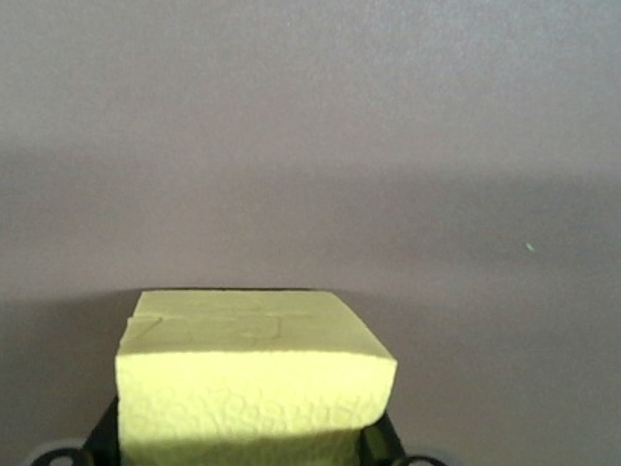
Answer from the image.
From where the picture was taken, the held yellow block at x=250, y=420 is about 13 cm away.
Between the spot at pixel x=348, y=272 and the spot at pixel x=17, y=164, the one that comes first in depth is the spot at pixel x=17, y=164.
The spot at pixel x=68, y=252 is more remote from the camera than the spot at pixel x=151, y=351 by 6 cm.
